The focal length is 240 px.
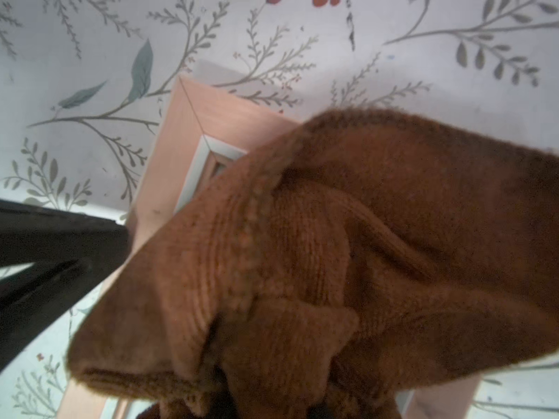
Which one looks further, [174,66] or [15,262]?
[174,66]

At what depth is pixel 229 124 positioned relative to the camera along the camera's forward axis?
0.095 metres

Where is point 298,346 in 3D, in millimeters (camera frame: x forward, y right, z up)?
(61, 5, -33)

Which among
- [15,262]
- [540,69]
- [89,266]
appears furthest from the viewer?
[540,69]

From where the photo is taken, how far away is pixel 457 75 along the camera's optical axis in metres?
0.104

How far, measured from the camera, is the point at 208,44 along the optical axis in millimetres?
110

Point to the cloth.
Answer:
(335, 236)

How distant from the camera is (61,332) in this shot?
120 mm

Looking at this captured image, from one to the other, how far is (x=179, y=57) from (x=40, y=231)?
0.092 m

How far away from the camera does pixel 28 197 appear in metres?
0.118

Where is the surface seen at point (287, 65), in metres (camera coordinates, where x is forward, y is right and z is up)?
(0.108, 0.003, 0.062)

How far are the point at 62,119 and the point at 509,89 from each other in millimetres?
211

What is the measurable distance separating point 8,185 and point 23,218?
9.8cm

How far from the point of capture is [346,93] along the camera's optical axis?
4.21 inches

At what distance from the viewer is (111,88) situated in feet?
0.375

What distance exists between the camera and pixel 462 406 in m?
0.104

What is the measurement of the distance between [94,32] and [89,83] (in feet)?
0.080

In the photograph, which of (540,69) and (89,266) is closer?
(89,266)
